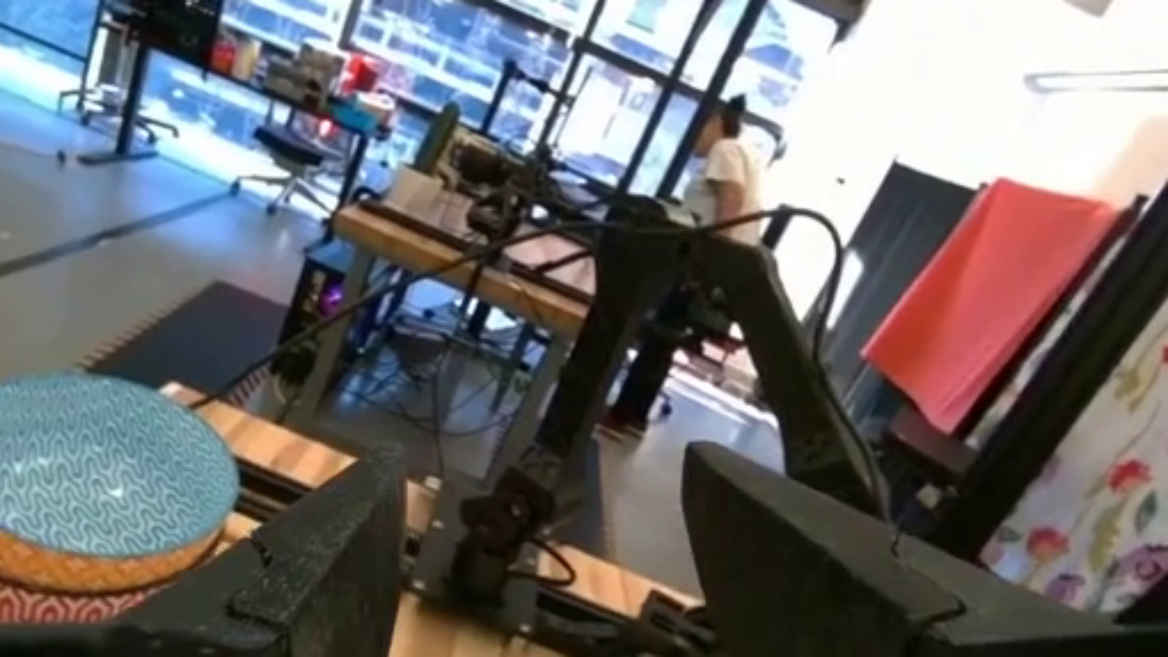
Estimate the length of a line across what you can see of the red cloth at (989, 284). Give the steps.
Physical size ≈ 106.3 cm
Opposite edges: (907, 394), (1057, 195)
Size in pixels = sqrt((1057 - 907)^2 + (394 - 195)^2) = 249 px
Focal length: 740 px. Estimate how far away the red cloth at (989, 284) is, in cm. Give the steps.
Depth = focal length * physical size / size in pixels = 740 * 106.3 / 249 = 315.9 cm
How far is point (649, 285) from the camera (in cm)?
61.6
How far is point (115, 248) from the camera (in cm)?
328.3
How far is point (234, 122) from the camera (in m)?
4.72
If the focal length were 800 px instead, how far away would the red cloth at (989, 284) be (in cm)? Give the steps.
Depth = focal length * physical size / size in pixels = 800 * 106.3 / 249 = 341.5 cm
